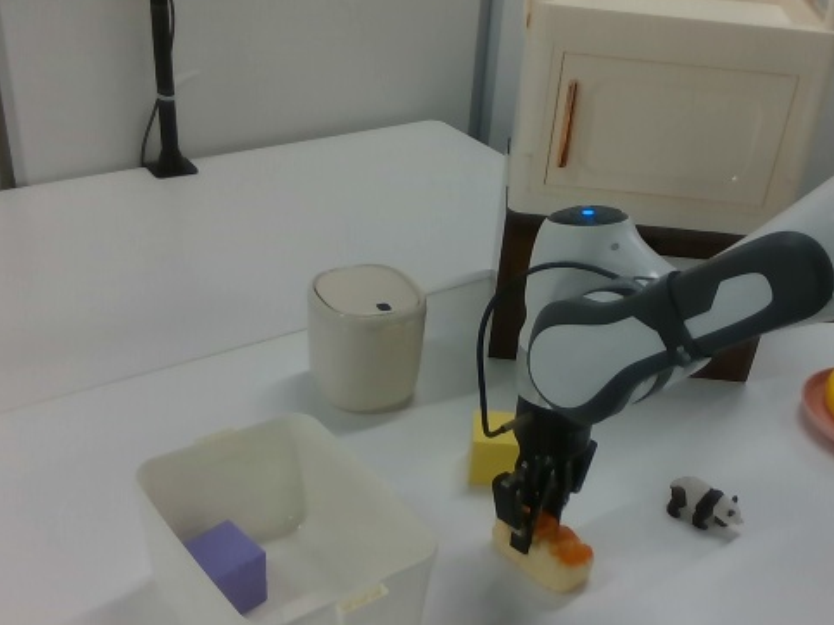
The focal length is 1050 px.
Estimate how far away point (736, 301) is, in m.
0.707
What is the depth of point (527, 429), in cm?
98.4
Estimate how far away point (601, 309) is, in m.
0.781
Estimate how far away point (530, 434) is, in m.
0.982
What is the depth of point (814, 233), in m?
0.682
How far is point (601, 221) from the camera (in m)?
0.874
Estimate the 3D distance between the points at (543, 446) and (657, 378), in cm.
18.4
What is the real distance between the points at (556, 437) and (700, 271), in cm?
29.3
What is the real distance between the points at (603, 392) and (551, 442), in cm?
19.3
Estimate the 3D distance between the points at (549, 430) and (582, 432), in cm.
3.4
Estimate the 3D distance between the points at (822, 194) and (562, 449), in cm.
37.1
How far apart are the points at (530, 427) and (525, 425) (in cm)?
0.7
